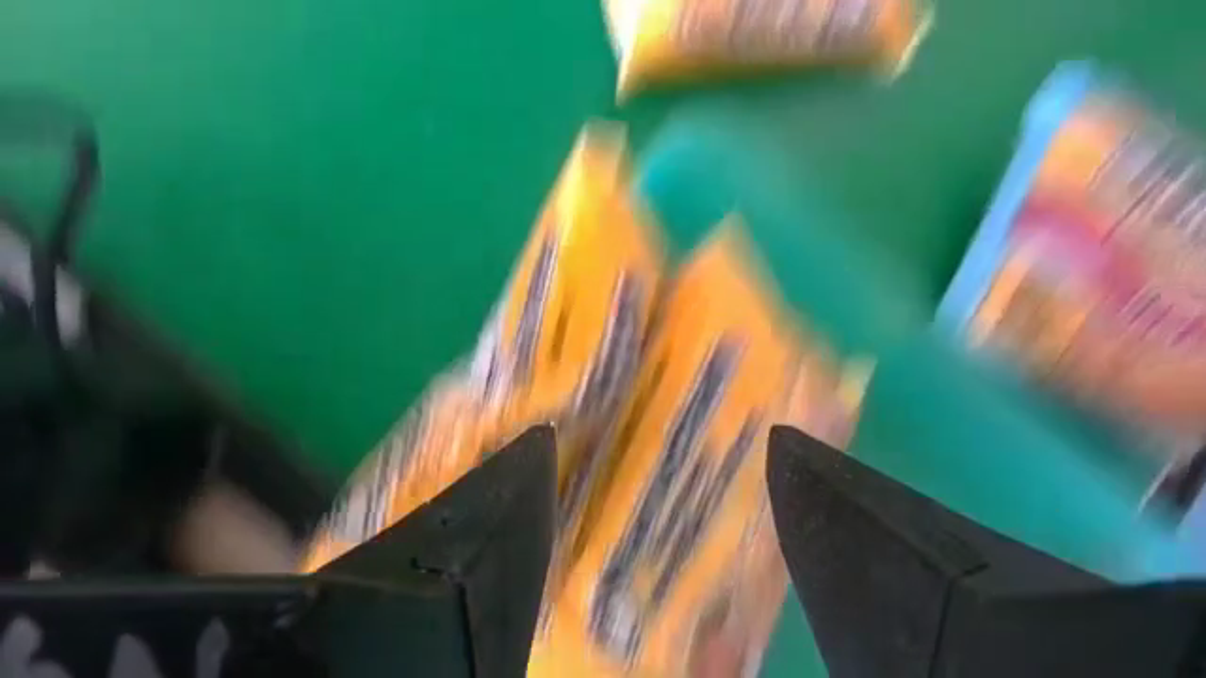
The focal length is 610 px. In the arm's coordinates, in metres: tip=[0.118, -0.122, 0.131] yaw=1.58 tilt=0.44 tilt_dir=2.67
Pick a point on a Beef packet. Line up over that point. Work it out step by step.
Beef packet: pixel (1078, 289)
Spot straight below the gripper: (560, 406)
Gap right in the image ≈ 0.200 m
Gap up in the image ≈ 0.046 m
Image right, in the arm's axes = (cos(yaw), sin(yaw)) = (cos(1.58), sin(1.58)) = (-0.009, 1.000)
Image up, in the arm's axes = (-sin(yaw), cos(yaw)) = (-1.000, -0.009)
Move = gap right × image right + gap up × image up = 0.200 × (-0.009, 1.000) + 0.046 × (-1.000, -0.009) = (-0.048, 0.200) m
Goal = tip + move = (0.118, -0.122) + (-0.048, 0.200) = (0.070, 0.078) m
Length of the move = √((-0.048)² + 0.200²) = 0.206 m
Lined up before the move (within 0.02 m)? 0.206 ≥ 0.02, so no
